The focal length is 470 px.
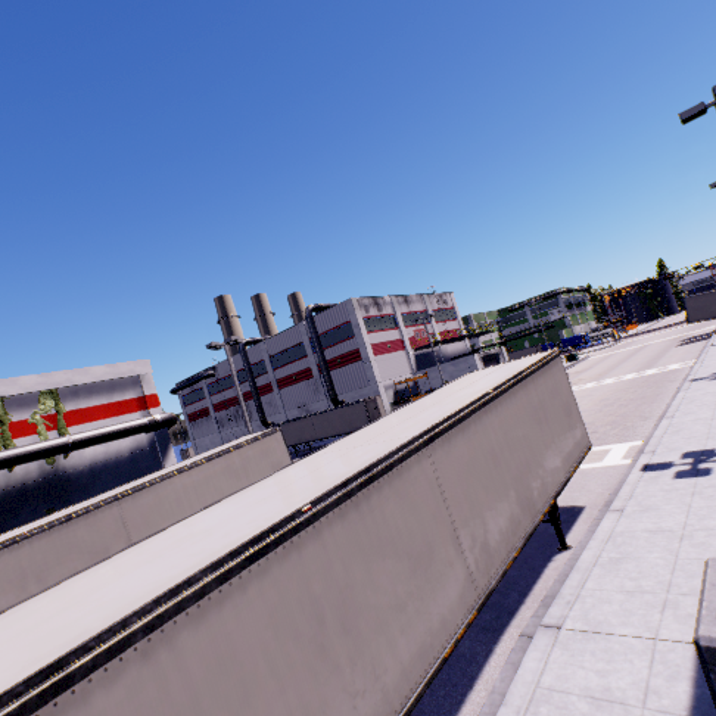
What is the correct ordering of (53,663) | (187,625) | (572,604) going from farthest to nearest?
(572,604) > (187,625) > (53,663)

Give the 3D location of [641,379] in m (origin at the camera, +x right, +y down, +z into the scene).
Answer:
(19.28, 1.66, 33.98)

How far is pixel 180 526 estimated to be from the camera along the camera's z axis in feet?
20.9

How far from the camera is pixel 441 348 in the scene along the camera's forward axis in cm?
6562

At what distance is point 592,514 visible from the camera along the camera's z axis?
1231cm

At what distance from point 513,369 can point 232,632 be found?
964 cm

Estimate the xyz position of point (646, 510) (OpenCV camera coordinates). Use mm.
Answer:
(6448, 3504, 11045)

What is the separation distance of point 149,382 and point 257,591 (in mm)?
30161

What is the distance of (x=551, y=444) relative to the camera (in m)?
11.2

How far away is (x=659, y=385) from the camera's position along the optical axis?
29438 millimetres

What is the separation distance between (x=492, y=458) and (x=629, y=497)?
552 cm

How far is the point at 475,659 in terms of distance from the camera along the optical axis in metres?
7.67

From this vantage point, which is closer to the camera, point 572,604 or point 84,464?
point 572,604

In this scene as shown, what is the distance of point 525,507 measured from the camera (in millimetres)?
9308

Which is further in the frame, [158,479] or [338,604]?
[158,479]

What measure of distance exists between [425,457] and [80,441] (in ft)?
83.8

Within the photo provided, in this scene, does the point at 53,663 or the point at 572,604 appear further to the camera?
the point at 572,604

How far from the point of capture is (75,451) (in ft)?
88.1

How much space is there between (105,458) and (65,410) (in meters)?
3.80

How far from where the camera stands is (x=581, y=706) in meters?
5.89

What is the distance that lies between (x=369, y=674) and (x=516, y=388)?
6.92 metres

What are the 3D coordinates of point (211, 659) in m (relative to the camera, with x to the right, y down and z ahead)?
(-1.30, 2.67, 3.94)

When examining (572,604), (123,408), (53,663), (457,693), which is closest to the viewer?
(53,663)
